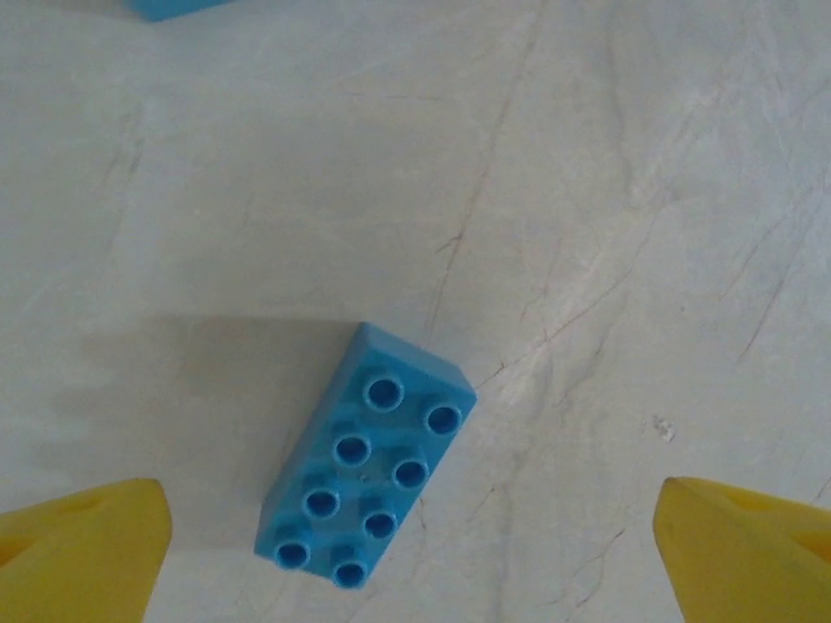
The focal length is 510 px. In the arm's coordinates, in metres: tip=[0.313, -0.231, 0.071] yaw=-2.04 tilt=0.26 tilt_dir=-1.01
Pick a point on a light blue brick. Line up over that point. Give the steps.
Light blue brick: pixel (368, 454)
Spot straight below the gripper: (393, 428)
Error right in the picture ≈ -0.007 m
Error up in the picture ≈ -0.005 m
Picture right, in the arm's axes = (cos(yaw), sin(yaw)) = (cos(-2.04), sin(-2.04)) = (-0.452, -0.892)
Picture up, in the arm's axes = (-sin(yaw), cos(yaw)) = (0.892, -0.452)
Move = error right * picture right + error up * picture up = -0.007 * (-0.452, -0.892) + (-0.005) * (0.892, -0.452) = (-0.001, 0.009) m
New position = tip + move = (0.313, -0.231) + (-0.001, 0.009) = (0.312, -0.222) m
Distance to move = sqrt((-0.001)^2 + 0.009^2) = 0.009 m
Lined up before moving (within 0.02 m)? 0.009 < 0.02, so yes
